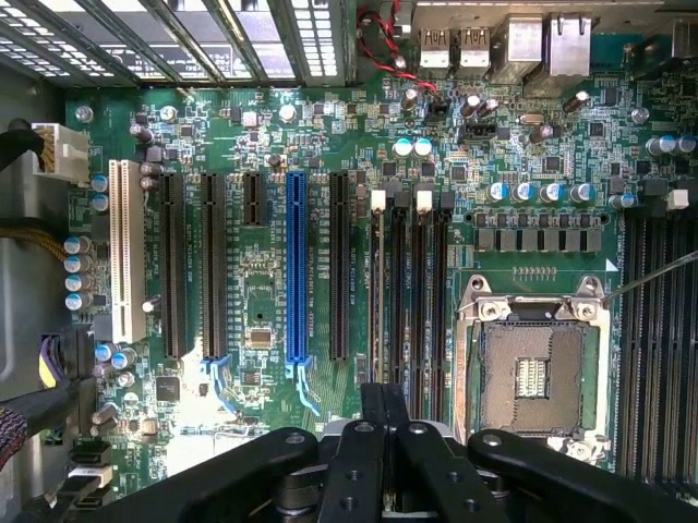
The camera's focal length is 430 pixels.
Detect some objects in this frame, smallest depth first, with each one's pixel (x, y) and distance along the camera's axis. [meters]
cylindrical capacitor: [581, 97]; 0.193 m
cylindrical capacitor: [410, 96]; 0.195 m
cylindrical capacitor: [489, 107]; 0.196 m
white expansion slot: [125, 194]; 0.196 m
cylindrical capacitor: [539, 134]; 0.197 m
cylindrical capacitor: [469, 107]; 0.197 m
cylindrical capacitor: [141, 133]; 0.200 m
cylindrical capacitor: [582, 193]; 0.200 m
cylindrical capacitor: [422, 148]; 0.200 m
cylindrical capacitor: [626, 201]; 0.200 m
cylindrical capacitor: [495, 192]; 0.201 m
cylindrical capacitor: [402, 147]; 0.201 m
cylindrical capacitor: [666, 144]; 0.202 m
black expansion slot: [171, 211]; 0.202 m
black expansion slot: [213, 186]; 0.203 m
cylindrical capacitor: [80, 263]; 0.205 m
cylindrical capacitor: [74, 282]; 0.205 m
cylindrical capacitor: [74, 302]; 0.205 m
black expansion slot: [339, 228]; 0.206 m
cylindrical capacitor: [124, 359]; 0.208 m

